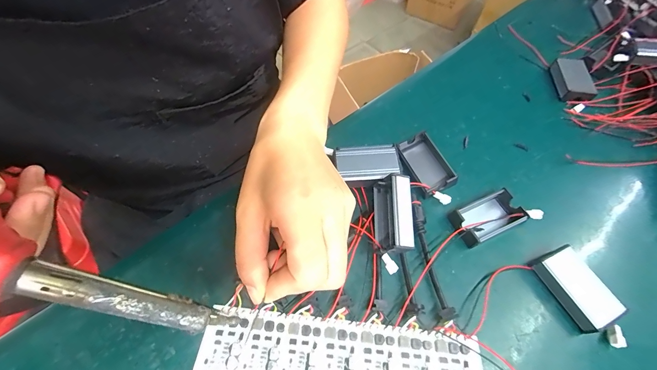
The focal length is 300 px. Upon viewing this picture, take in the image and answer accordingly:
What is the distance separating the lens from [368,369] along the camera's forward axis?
0.608ft

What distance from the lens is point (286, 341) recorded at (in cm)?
19.2

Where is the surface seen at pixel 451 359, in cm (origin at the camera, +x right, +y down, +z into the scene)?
(7.8, 11.0, 19.0)

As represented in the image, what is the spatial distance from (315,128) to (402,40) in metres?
1.622

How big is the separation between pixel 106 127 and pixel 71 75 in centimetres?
4.4

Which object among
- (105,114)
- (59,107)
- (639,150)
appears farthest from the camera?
(639,150)

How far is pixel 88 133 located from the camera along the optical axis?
217 mm

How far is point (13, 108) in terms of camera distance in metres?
0.184

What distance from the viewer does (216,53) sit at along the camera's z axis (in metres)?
0.213

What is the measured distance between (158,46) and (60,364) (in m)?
0.204

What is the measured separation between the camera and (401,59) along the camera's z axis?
3.754ft

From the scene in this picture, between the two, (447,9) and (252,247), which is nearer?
(252,247)

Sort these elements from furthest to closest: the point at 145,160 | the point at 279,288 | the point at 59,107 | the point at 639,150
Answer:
the point at 639,150, the point at 145,160, the point at 59,107, the point at 279,288

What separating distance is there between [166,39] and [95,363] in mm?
202

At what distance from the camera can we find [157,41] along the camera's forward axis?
183 millimetres

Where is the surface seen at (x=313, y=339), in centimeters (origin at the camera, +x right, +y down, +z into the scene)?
(-1.0, 9.9, 19.3)

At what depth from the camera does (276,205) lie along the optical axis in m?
0.167

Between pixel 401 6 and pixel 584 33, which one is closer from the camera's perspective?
pixel 584 33

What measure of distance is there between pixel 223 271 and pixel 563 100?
375 mm

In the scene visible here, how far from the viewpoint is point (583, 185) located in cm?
26.8

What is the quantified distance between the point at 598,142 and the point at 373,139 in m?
0.224

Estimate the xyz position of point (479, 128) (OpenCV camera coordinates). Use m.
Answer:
(0.147, -0.055, 0.294)
